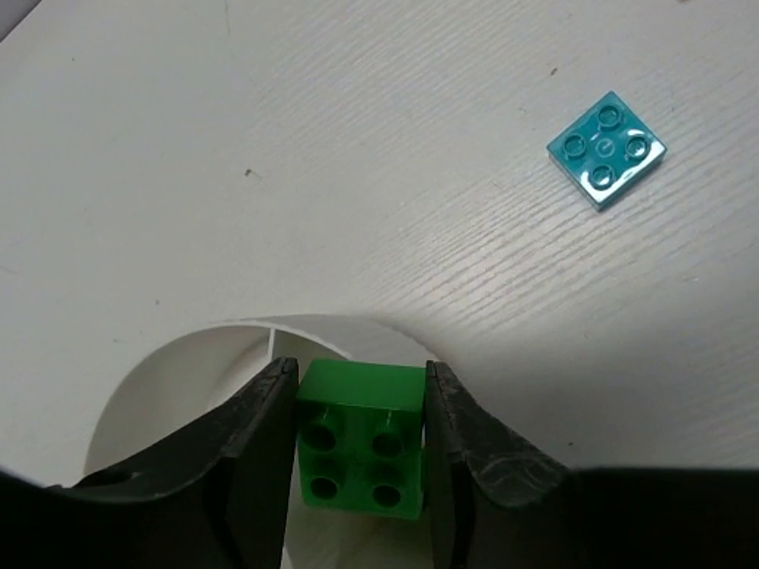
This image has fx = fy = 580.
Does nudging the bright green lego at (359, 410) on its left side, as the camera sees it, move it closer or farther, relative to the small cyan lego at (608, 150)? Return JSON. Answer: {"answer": "closer"}
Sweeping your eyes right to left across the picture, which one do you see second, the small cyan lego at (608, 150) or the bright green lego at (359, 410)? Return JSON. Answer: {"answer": "the bright green lego"}
